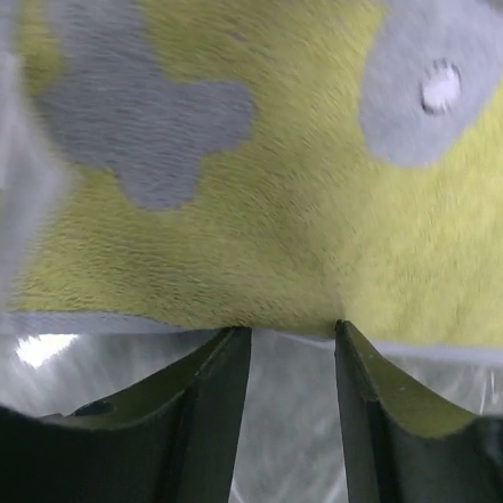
Q1. How far ahead along the tool axis is the towel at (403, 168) from the TCP?
A. 1.2 centimeters B. 7.3 centimeters C. 2.2 centimeters D. 4.0 centimeters
A1. D. 4.0 centimeters

Q2. Is the towel on the gripper's right or left side?
A. right B. left
A2. A. right

